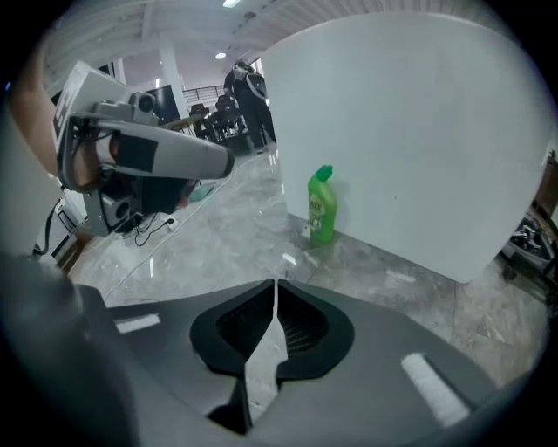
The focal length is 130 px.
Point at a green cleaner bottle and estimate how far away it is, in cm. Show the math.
Location: (323, 203)
Edges: (308, 204), (335, 203)
Apparent size = √((335 − 308)² + (204 − 203)²) = 27 px
Actual size ≈ 6.3 cm
Distance = focal length × actual size / apparent size = 130 × 6.3 / 27 = 30.3 cm
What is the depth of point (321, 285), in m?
0.27
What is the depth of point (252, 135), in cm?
143.5
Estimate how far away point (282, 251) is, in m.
0.36
